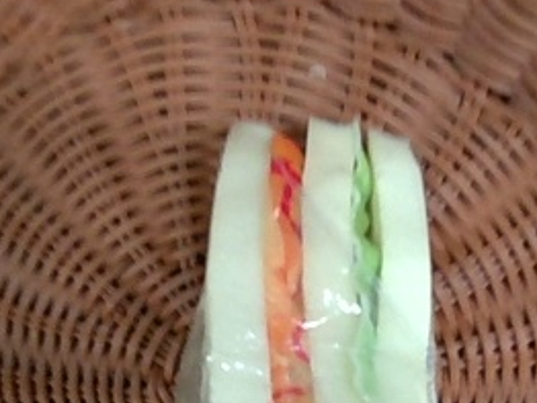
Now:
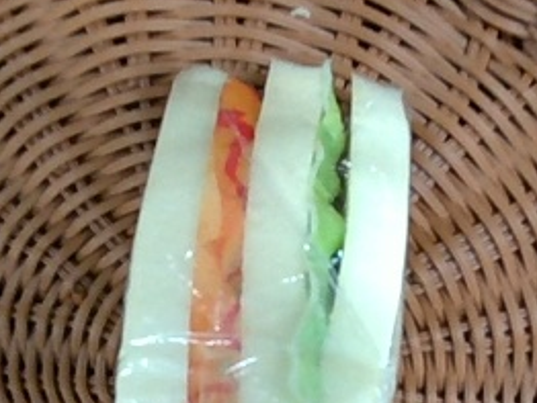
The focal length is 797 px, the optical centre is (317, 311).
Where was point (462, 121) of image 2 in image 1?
[457, 165]
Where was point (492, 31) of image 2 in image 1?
[483, 89]
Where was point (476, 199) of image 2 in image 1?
[469, 233]
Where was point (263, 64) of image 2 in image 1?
[287, 115]
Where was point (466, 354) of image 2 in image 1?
[460, 369]
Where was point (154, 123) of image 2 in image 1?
[191, 165]
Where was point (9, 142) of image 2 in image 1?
[60, 179]
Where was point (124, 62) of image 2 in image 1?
[163, 112]
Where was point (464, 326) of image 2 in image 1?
[458, 344]
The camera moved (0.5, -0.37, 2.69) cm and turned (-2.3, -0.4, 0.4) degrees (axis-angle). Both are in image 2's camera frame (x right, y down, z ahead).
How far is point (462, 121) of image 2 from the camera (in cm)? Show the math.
In image 1: (457, 165)
Lens distortion: small
With the camera's turn undone = (457, 165) rotated by (2.3, 0.4, -0.4) degrees = (463, 130)
Disparity in y = 130 - 121 = 9 px, too small to triangulate
Estimated depth ≈ 19.2 cm
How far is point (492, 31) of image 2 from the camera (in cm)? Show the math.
In image 1: (483, 89)
Lens distortion: small
With the camera's turn undone = (483, 89) rotated by (2.3, 0.4, -0.4) degrees = (489, 53)
Disparity in y = 53 - 31 = 22 px
Pixels from centre = 53 - 311 = -258 px
Depth = (focal length × move down - pixels from centre × move ahead) / disparity = (797 × (-0.37) - (-258) × 2.69) / 22 = (-294.89 - (-694.02)) / 22 = 399.13 / 22 = 18.1 cm
